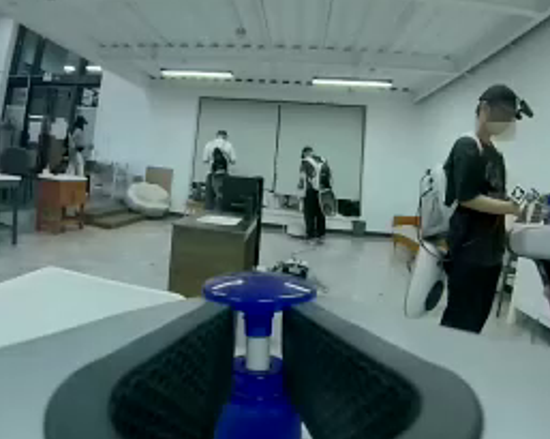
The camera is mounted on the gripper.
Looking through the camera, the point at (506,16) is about 2.58 m away.
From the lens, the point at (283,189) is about 5.35 m away.
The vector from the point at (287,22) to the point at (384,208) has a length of 3.53 m.
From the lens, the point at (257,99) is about 4.98 m away.
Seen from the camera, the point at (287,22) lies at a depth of 3.34 m.
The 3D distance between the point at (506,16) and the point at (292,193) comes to 3.89 m.
